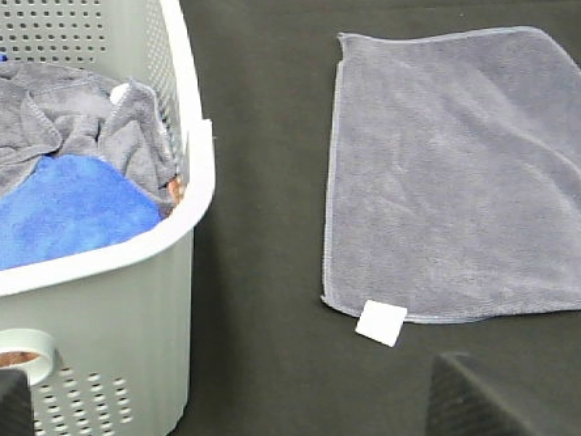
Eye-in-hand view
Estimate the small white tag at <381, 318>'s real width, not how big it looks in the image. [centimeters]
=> 2.7
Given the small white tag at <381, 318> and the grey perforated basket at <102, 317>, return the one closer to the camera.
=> grey perforated basket
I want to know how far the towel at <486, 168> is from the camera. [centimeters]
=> 53.9
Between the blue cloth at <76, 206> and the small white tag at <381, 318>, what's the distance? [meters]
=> 0.215
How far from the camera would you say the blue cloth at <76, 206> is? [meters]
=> 0.412
